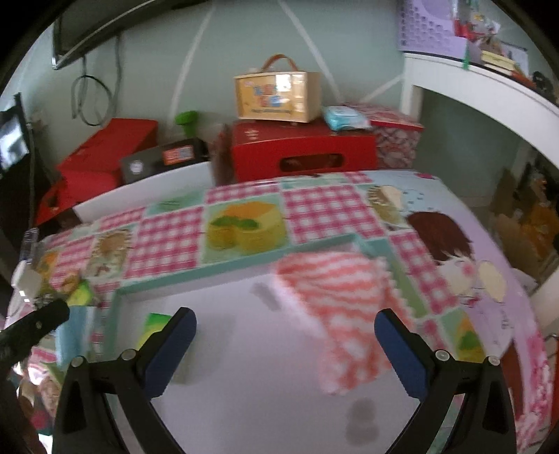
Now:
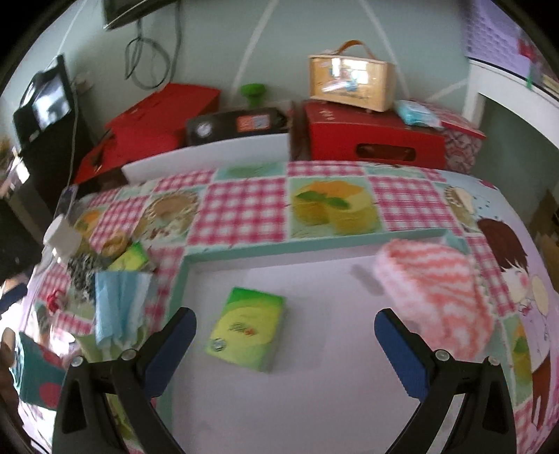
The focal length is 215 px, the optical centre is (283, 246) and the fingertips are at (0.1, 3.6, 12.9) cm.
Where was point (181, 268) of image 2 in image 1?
[114, 300]
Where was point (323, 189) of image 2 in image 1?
[236, 212]
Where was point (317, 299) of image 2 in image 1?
[223, 319]
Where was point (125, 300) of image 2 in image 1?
[77, 330]
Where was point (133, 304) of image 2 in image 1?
[83, 333]
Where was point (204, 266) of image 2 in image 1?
[134, 297]
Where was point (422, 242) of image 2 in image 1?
[323, 252]
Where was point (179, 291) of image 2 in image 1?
[112, 321]
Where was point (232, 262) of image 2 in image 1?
[155, 291]
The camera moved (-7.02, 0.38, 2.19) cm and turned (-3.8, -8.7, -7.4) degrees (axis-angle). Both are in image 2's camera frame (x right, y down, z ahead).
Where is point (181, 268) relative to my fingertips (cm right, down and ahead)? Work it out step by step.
Same point in image 1: (114, 300)
Lens distortion: too large to triangulate
Depth ≈ 19.3 cm
Right of the camera ≈ -9.9 cm
Down from the camera ≈ 2.1 cm
From the fingertips = (right, down, depth) - fingertips = (-9.9, 2.1, 19.3) - (0.1, 3.6, 12.9) = (-10.0, -1.5, 6.4) cm
If I closed now, would that point be between the fingertips? no
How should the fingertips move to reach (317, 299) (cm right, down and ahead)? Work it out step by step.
Same point in image 1: (223, 319)
Lens distortion: too large to triangulate
Depth ≈ 19.2 cm
Right of the camera ≈ 3.2 cm
Down from the camera ≈ 4.9 cm
From the fingertips = (right, down, depth) - fingertips = (3.2, 4.9, 19.2) - (0.1, 3.6, 12.9) = (3.1, 1.3, 6.3) cm
If I closed now, would that point be between the fingertips? no
